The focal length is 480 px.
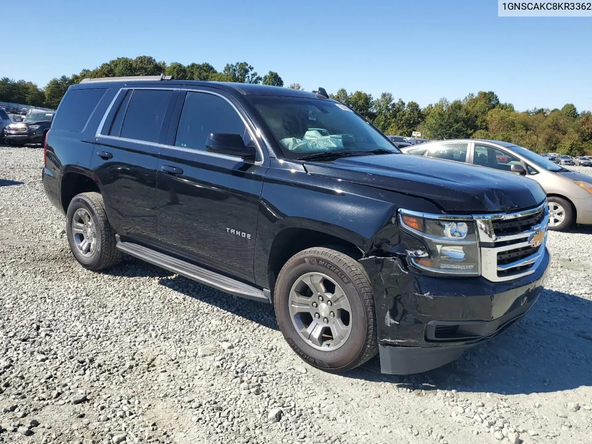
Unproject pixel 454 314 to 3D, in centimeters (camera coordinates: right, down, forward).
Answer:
(96, 56, 289)

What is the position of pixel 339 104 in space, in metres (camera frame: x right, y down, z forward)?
(0.44, -1.20, 4.95)

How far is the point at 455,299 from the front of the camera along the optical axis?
2861mm

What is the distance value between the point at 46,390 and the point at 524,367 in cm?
333

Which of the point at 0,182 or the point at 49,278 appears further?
the point at 0,182

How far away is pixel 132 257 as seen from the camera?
19.3ft

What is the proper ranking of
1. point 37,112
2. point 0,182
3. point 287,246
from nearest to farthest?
point 287,246, point 0,182, point 37,112

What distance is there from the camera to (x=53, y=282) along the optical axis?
505 centimetres

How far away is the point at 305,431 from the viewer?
2.78 meters

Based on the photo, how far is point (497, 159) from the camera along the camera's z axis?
354 inches

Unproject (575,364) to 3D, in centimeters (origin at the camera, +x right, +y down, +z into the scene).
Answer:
(214, 109, 367)

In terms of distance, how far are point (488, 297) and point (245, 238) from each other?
70.7 inches

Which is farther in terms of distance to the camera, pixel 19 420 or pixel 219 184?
pixel 219 184

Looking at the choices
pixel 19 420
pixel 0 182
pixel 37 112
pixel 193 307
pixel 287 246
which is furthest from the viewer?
pixel 37 112

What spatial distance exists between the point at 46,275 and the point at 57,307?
104 centimetres

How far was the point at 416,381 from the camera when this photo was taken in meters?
3.39

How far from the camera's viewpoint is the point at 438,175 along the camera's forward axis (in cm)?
329

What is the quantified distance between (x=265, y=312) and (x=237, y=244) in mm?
1007

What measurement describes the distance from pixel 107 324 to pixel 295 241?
1.82 metres

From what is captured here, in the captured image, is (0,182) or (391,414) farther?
(0,182)

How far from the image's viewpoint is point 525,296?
3216 mm

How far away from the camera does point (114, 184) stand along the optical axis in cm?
484

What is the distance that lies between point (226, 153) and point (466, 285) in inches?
77.5
